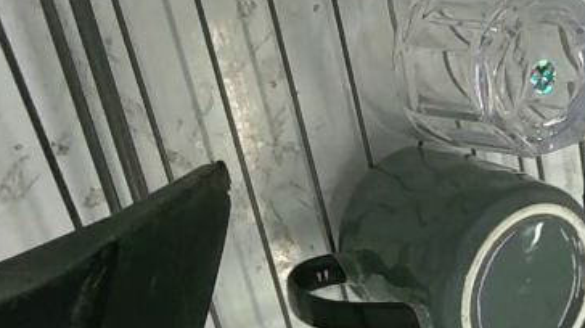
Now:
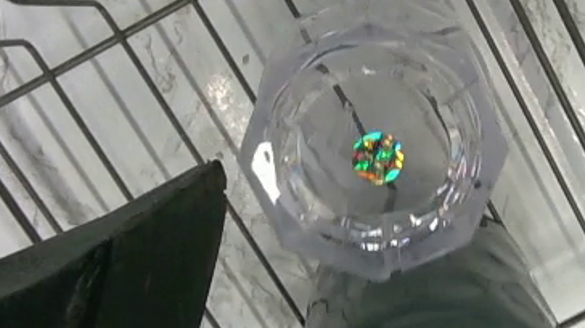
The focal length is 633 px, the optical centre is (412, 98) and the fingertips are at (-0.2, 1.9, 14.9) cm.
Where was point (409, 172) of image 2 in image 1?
[556, 87]
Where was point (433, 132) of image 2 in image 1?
[571, 63]
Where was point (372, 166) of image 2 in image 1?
[540, 80]
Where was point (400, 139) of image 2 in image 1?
[555, 65]
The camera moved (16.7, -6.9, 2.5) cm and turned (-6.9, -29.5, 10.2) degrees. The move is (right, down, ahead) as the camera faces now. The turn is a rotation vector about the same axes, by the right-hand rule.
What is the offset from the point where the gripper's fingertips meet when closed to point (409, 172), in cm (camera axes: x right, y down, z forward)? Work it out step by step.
Same point in image 1: (556, 87)
Lens distortion: small
With the camera's turn undone = (556, 87) rotated by (6.9, 29.5, -10.2) degrees = (978, -77)
Disparity in x = 978 - 409 = 569 px
Pixels from centre = 978 - 412 = 566 px
Depth = (focal length * move right - pixels from centre * move ahead) / disparity = (633 * 16.7 - 566 * 2.5) / 569 = (10571.1 - 1415) / 569 = 9156.1 / 569 = 16.1 cm
Right of the camera = (x - centre x) * depth / focal length = (409 - 412) * 16.1 / 633 = -0.1 cm
Down from the camera = (y - centre y) * depth / focal length = (172 - 98) * 16.1 / 633 = 1.9 cm
Offset = (right, down, depth) - fingertips = (-0.1, 1.9, 16.1) - (-0.2, 1.9, 14.9) = (0.1, 0.0, 1.2) cm
Would the fingertips close on that exact spot? maybe
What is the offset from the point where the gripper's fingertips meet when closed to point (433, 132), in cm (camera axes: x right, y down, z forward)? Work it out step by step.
Same point in image 1: (571, 63)
Lens distortion: small
With the camera's turn undone = (571, 63) rotated by (6.9, 29.5, -10.2) degrees = (1000, -116)
Disparity in x = 1000 - 433 = 567 px
Pixels from centre = 1000 - 412 = 588 px
Depth = (focal length * move right - pixels from centre * move ahead) / disparity = (633 * 16.7 - 588 * 2.5) / 567 = (10571.1 - 1470) / 567 = 9101.1 / 567 = 16.1 cm
Right of the camera = (x - centre x) * depth / focal length = (433 - 412) * 16.1 / 633 = 0.5 cm
Down from the camera = (y - centre y) * depth / focal length = (132 - 98) * 16.1 / 633 = 0.9 cm
Offset = (right, down, depth) - fingertips = (0.5, 0.9, 16.1) - (-0.2, 1.9, 14.9) = (0.7, -1.0, 1.2) cm
Would the fingertips close on that exact spot? no
